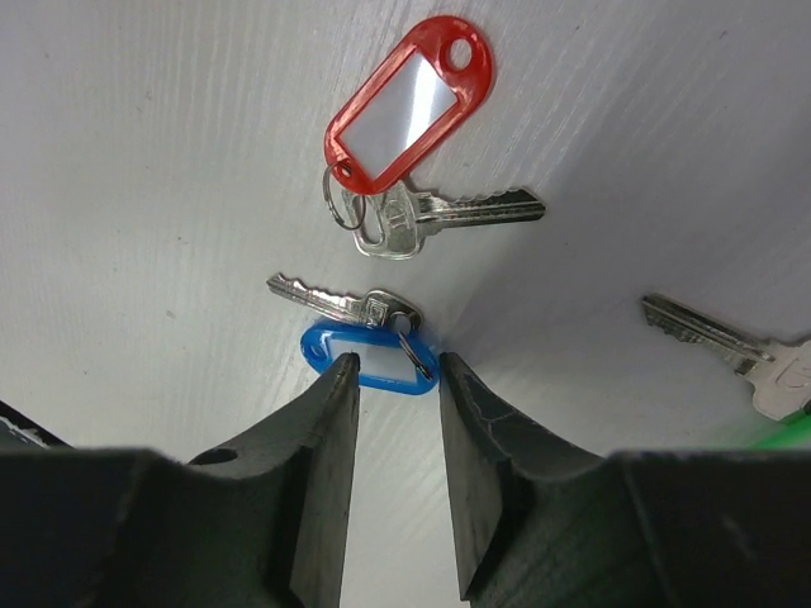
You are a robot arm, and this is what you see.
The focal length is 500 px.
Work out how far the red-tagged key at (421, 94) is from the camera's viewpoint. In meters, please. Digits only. 0.113
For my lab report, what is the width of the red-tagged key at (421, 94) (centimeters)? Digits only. 2.2
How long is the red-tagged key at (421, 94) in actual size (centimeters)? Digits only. 4.9
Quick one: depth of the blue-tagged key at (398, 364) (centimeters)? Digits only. 16.0
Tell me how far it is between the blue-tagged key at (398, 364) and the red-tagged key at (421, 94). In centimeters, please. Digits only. 8.2
